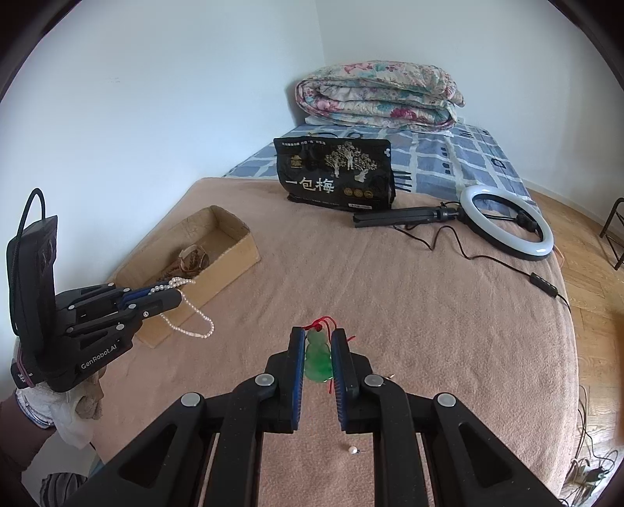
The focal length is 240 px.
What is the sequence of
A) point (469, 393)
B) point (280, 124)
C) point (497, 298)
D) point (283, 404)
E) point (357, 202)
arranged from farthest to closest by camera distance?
point (280, 124) → point (357, 202) → point (497, 298) → point (469, 393) → point (283, 404)

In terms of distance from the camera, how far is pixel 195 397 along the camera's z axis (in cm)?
6.5

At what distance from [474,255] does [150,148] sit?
31.08 inches

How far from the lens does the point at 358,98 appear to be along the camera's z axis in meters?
0.84

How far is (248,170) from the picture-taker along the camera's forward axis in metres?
0.72

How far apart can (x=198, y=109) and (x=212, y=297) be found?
23.98 inches

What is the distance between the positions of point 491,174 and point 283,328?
780mm

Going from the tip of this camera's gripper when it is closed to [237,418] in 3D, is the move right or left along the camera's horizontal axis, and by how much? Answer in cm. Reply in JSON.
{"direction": "left", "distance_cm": 2.3}

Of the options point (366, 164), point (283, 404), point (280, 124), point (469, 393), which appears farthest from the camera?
point (280, 124)

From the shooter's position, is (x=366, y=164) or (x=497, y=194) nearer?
(x=366, y=164)

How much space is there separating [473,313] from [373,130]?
89.8 cm

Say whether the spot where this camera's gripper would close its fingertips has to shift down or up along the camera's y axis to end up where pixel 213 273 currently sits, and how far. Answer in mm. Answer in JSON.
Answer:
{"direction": "up", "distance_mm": 33}

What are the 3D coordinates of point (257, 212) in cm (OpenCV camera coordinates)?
(-12.4, -13.1, 51.3)

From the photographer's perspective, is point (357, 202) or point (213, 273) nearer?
point (213, 273)

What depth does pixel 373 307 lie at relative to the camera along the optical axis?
31.8 centimetres

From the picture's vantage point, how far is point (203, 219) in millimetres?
457

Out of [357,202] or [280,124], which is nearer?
[357,202]

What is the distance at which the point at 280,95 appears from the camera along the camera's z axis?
0.87 metres

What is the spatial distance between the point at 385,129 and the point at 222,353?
1.03 meters

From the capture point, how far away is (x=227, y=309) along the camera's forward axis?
34.9 cm

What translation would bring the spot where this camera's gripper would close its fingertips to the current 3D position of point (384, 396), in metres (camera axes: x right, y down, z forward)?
(0.022, 0.004, -0.061)

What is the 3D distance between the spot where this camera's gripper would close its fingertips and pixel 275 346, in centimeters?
18.8

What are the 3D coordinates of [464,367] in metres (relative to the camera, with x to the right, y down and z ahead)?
(0.187, 0.120, 0.238)

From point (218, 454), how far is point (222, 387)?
0.862ft

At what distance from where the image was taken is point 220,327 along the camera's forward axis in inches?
12.91

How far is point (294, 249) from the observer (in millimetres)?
418

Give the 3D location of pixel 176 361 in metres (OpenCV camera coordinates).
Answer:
(-0.202, 0.133, 0.295)
